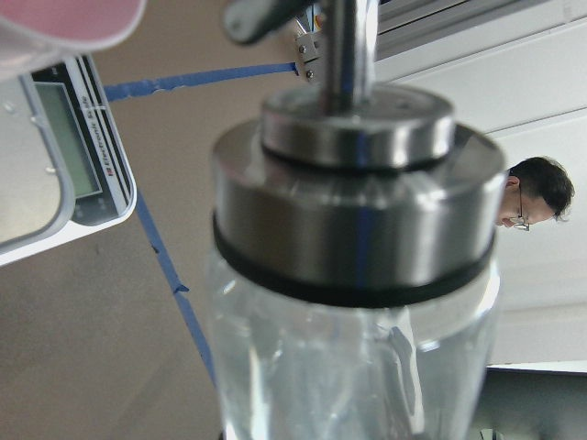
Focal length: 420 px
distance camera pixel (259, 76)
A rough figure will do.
45 cm

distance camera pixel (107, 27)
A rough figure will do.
10 cm

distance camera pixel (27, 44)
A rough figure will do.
8 cm

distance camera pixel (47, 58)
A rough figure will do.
9 cm

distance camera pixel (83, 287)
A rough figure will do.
21 cm

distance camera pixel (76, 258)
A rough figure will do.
21 cm

